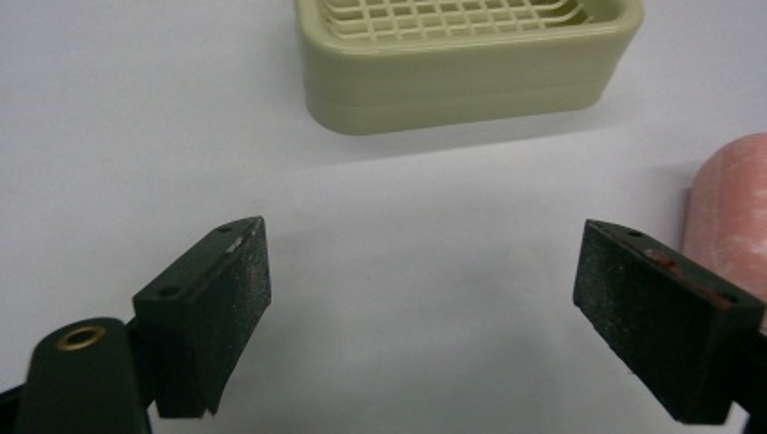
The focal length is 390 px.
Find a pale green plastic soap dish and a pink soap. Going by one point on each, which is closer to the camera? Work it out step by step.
Pale green plastic soap dish: at (416, 64), depth ≈ 12.5 cm
Pink soap: at (726, 230), depth ≈ 10.4 cm
Compare the depths: 10.4 < 12.5
Closer: pink soap
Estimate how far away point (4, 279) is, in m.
0.111
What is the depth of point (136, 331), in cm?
6.2
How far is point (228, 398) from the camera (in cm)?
9.8
